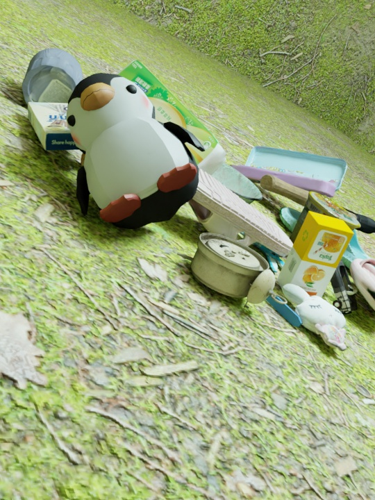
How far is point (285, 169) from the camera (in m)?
1.24
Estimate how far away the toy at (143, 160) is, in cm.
77.2
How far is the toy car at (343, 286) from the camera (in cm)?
97.8
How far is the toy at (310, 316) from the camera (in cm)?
84.5
